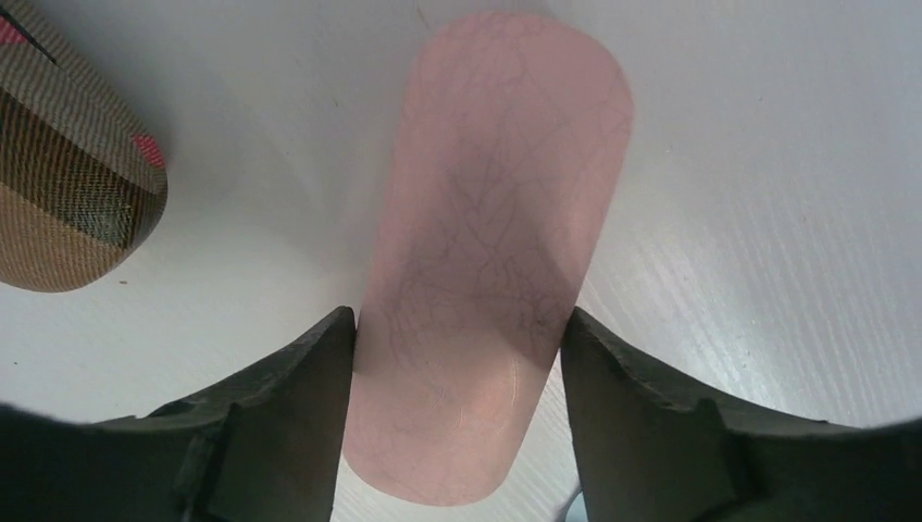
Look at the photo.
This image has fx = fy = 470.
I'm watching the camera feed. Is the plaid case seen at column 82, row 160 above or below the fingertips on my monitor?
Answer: The plaid case seen at column 82, row 160 appears above the fingertips in the 2D image.
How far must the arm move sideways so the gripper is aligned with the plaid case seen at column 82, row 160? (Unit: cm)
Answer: Looks like 9 centimetres left.
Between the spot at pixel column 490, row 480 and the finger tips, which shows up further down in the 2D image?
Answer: In the 2D image, the spot at pixel column 490, row 480 appears further down.
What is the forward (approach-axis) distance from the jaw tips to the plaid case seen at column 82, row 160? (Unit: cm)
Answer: 1 centimetre or so.
